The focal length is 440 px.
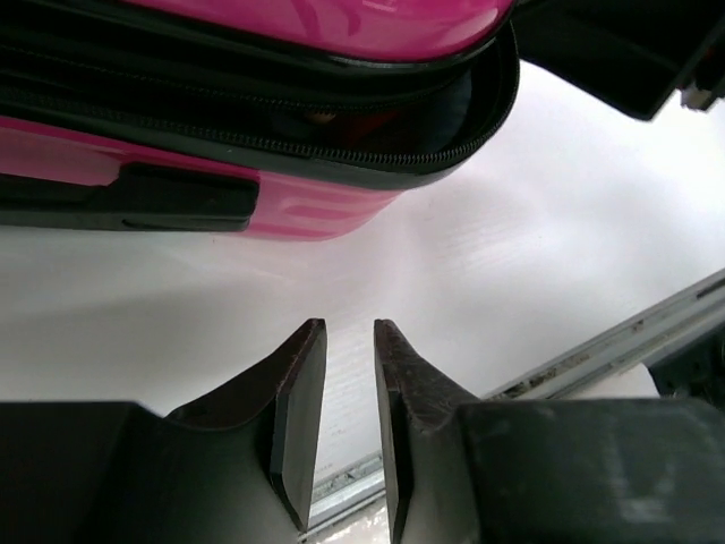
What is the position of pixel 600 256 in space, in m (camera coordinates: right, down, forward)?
(0.190, -0.018, 0.356)

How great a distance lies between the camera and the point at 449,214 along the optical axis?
30.2cm

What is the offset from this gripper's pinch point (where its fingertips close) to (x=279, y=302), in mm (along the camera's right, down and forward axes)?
(-41, -3, 90)

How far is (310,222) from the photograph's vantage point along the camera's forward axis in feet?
0.719

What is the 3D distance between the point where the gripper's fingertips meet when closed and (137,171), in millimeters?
95

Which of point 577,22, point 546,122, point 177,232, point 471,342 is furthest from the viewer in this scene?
point 546,122

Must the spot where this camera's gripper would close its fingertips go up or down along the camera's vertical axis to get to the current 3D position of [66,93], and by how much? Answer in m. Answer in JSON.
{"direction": "up", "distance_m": 0.069}

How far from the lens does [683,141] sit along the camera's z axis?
0.451 meters

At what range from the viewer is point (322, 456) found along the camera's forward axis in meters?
0.229

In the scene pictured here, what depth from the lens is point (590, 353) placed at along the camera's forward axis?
32.6cm

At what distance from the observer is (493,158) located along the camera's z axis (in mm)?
332

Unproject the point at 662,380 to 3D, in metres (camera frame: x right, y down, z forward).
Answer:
(0.232, 0.080, 0.343)

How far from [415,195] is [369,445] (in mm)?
158

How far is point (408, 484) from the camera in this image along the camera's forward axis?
0.056 m

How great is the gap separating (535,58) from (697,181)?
360 millimetres

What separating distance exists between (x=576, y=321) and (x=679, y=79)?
195 mm

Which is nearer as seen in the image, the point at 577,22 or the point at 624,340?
the point at 577,22

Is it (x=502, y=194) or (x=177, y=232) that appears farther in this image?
(x=502, y=194)

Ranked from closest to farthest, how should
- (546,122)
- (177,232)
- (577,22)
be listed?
(577,22), (177,232), (546,122)

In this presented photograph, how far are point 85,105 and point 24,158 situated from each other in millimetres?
44

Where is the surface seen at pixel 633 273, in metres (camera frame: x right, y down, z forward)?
(0.225, -0.004, 0.369)

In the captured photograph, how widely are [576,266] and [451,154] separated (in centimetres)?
21.4

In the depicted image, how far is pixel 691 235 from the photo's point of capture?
0.417 metres

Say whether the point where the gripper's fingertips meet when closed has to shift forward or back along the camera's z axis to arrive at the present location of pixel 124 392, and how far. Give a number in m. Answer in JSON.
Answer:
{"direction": "forward", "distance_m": 0.050}

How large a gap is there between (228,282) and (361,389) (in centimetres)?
9.3

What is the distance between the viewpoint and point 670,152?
17.14 inches
